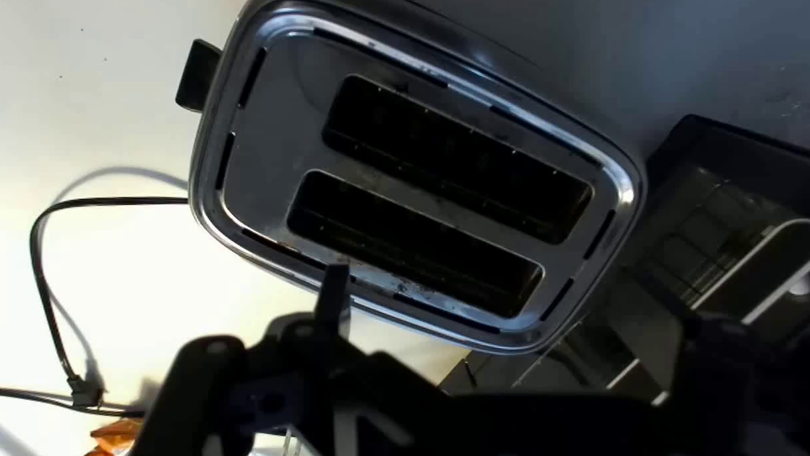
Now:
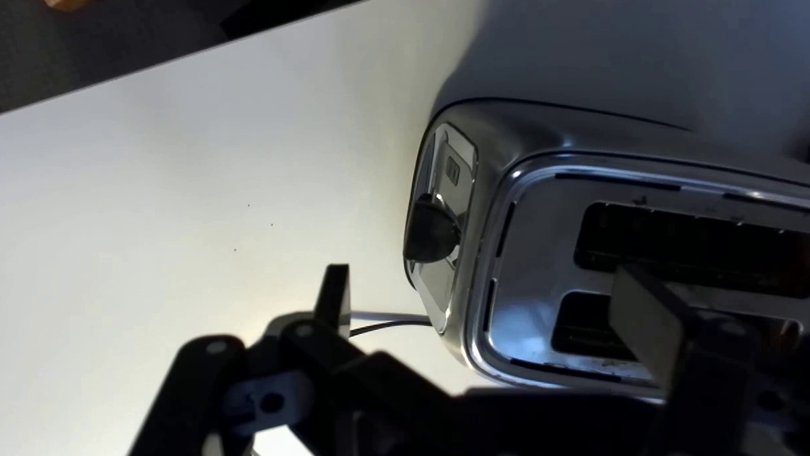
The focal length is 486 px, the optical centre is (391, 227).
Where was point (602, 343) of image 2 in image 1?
[340, 237]
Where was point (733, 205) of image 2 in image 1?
[499, 121]
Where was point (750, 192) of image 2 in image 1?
[517, 110]
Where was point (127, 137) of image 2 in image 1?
out of view
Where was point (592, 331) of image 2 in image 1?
[330, 221]
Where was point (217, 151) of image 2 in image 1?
out of view
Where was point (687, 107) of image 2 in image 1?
[562, 57]
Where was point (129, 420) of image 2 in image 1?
out of view
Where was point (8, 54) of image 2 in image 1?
out of view
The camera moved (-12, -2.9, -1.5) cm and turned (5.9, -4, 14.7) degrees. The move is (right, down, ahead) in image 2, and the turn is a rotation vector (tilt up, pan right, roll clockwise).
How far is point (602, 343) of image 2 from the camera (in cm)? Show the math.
Match in image 1: (340, 237)
Lens distortion: small
Without the rotation = (340, 237) rotated by (-5.9, 4, -14.7) degrees = (384, 295)
Shift in x = 384 - 602 = -218 px
Pixels from centre = 384 - 391 = -7 px
Depth = (focal length · move right - pixels from centre · move ahead) / shift = (486 · (-12) - (-7) · (-1.5)) / (-218) = (-5832 - 10.5) / (-218) = -5842.5 / (-218) = 26.8 cm
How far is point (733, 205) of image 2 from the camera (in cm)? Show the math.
Match in image 1: (499, 121)
Lens distortion: small
Without the rotation = (499, 121) rotated by (-5.9, 4, -14.7) degrees = (508, 143)
Shift in x = 508 - 733 = -225 px
Pixels from centre = 508 - 391 = 117 px
Depth = (focal length · move right - pixels from centre · move ahead) / shift = (486 · (-12) - 117 · (-1.5)) / (-225) = (-5832 - (-175.5)) / (-225) = -5656.5 / (-225) = 25.1 cm
